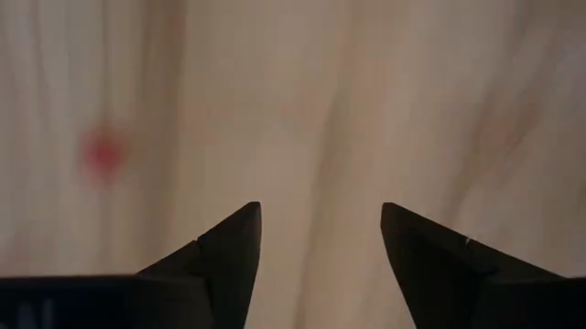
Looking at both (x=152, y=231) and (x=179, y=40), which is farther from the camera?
(x=152, y=231)

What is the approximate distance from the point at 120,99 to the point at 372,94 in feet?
0.603

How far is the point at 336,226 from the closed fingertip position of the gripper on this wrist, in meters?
0.153

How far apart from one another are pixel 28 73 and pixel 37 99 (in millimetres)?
16

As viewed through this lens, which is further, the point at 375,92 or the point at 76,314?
the point at 375,92

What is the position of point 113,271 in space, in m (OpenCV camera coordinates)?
(-0.145, 0.083, 0.234)

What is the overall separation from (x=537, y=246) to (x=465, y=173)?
0.130 m

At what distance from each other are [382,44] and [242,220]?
0.193 m

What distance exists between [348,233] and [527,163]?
0.182 m

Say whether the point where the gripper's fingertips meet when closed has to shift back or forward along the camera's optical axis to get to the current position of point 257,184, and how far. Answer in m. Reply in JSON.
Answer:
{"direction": "forward", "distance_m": 0.126}

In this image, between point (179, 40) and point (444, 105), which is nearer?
point (179, 40)

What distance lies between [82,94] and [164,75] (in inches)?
2.19

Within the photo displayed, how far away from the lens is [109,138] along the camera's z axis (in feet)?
0.685

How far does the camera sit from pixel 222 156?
0.225 m

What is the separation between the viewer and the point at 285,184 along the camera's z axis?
0.239 m

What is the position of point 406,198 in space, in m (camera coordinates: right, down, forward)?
(0.099, 0.028, 0.262)

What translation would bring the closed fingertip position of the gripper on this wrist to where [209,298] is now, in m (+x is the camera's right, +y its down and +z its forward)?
(-0.027, 0.007, -0.052)

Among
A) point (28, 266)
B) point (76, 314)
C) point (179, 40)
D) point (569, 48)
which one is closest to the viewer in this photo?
point (76, 314)

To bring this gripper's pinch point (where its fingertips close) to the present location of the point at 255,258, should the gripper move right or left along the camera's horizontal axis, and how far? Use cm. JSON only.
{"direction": "left", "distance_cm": 2.3}

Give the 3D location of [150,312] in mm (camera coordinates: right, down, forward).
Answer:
(-19, 19, 39)

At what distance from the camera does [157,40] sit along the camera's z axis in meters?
0.198

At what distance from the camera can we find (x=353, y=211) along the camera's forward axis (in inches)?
10.09

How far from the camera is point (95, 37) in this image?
19.2cm

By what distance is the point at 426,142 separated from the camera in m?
0.251

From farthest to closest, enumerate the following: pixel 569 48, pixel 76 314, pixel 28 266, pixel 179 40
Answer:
pixel 569 48 → pixel 28 266 → pixel 179 40 → pixel 76 314

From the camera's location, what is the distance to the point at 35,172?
0.206m

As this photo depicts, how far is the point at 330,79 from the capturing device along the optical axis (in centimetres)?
22.4
